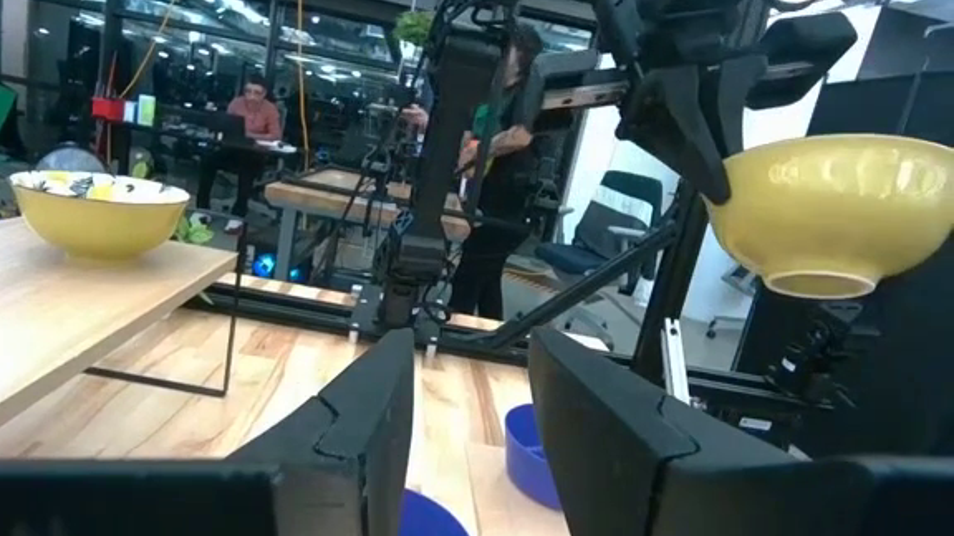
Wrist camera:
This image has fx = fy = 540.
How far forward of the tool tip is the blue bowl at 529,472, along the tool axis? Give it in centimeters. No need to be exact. 29
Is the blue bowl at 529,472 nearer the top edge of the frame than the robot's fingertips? no
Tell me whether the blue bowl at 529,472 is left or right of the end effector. right
